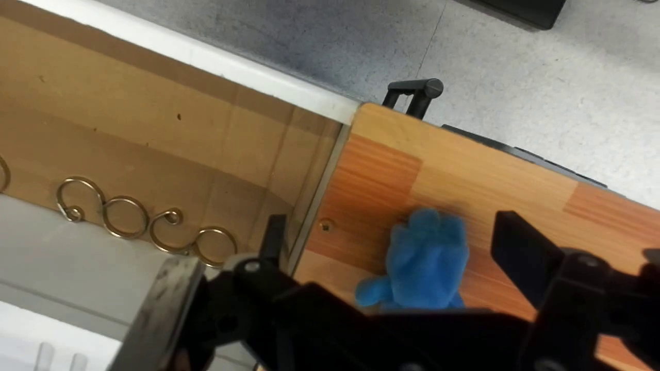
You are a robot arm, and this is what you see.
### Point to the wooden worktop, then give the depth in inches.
[495, 175], 7.0 in

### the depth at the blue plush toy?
5.8 in

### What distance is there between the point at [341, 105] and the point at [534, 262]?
4.4 in

